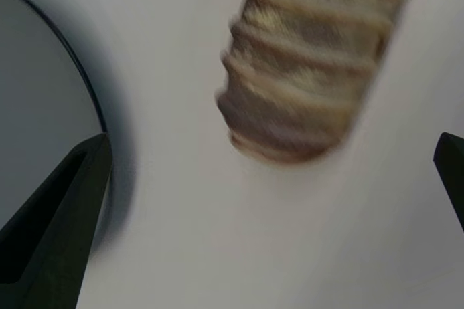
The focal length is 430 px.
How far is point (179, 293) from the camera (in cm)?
31.0
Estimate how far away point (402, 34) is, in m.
0.20
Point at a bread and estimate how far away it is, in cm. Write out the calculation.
Position in the image: (313, 27)
Edge pixels: (246, 1), (384, 53)
Span in pixels = sqrt((384 - 246)^2 + (53 - 1)^2) = 147 px
Physical span ≈ 6.4 cm
Distance from the camera = focal length * physical span / span in pixels = 430 * 6.4 / 147 = 18.7 cm
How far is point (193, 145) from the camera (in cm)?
26.4
